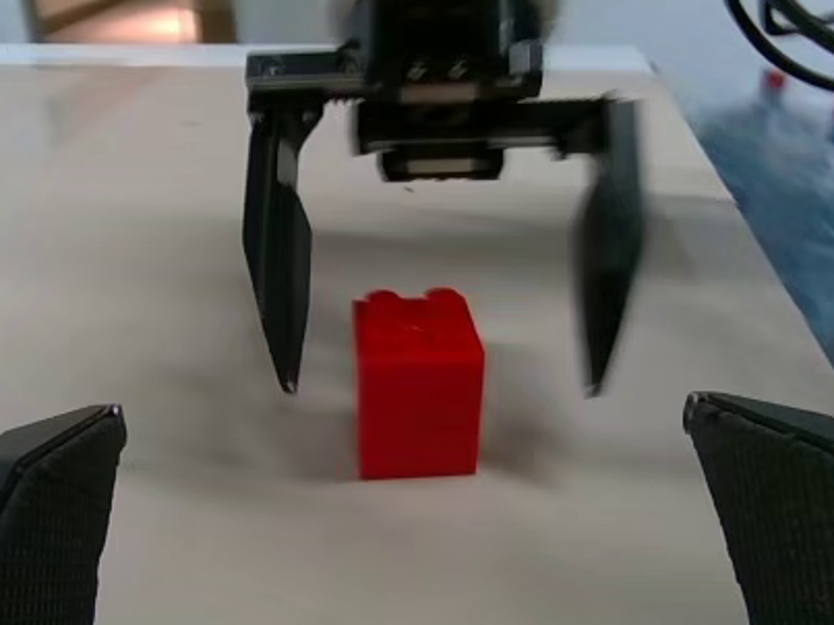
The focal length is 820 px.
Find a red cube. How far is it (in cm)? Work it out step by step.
Pixel: (419, 388)
Edge pixels: (417, 297), (424, 477)
Apparent size = √((424 - 417)² + (477 - 297)²) = 180 px
Actual size ≈ 4.6 cm
Depth = focal length × actual size / apparent size = 820 × 4.6 / 180 = 21.0 cm
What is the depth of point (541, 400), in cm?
23.8
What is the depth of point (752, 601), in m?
0.089
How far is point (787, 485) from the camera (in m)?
0.081
